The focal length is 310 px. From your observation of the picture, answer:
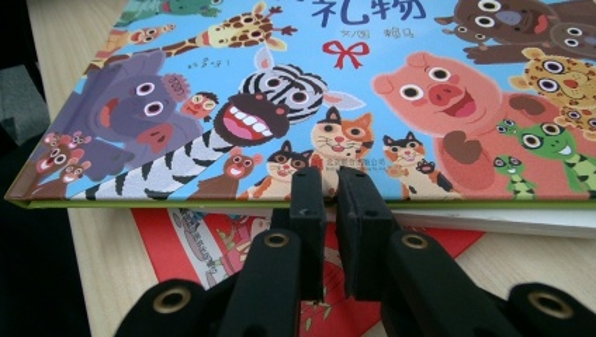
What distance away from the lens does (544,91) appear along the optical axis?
11.6 centimetres

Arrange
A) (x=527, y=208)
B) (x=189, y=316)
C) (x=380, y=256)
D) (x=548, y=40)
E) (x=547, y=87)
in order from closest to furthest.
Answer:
(x=189, y=316) → (x=380, y=256) → (x=527, y=208) → (x=547, y=87) → (x=548, y=40)

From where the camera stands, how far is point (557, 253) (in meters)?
0.13

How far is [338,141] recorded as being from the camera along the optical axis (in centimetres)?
10.8

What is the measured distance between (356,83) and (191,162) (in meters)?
0.07

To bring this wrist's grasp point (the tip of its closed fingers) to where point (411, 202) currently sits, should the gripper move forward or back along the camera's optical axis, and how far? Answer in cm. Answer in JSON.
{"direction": "back", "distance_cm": 1.8}

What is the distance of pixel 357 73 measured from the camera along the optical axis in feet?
0.45

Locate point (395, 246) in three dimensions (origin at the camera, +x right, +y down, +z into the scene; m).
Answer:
(0.020, 0.016, 0.062)

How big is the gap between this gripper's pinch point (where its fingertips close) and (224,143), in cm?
4.0

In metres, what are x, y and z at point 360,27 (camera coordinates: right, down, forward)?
(0.034, -0.076, 0.165)

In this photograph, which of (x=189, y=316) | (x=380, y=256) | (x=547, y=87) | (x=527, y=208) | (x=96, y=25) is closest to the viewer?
(x=189, y=316)

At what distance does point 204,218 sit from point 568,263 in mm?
154

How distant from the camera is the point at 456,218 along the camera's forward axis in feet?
0.32

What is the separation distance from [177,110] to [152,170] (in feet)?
0.12

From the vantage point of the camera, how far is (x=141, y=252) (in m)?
0.14

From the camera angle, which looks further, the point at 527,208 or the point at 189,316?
the point at 527,208

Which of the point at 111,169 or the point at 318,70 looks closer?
the point at 111,169

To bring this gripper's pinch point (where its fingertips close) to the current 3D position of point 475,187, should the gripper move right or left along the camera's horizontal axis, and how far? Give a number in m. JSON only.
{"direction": "right", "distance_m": 0.046}

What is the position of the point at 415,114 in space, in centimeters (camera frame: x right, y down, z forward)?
(4.4, -2.0, 11.3)

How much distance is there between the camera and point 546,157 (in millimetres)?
96

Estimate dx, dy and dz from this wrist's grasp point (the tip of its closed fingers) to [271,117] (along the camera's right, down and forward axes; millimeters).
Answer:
(-19, -27, 9)

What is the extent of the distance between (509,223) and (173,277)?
12.4 centimetres

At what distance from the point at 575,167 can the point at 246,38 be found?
0.15 meters

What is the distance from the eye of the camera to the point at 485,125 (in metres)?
0.10

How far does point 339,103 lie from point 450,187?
0.173 ft

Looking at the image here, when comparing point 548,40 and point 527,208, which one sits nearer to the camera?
point 527,208

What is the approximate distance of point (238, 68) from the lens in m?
0.15
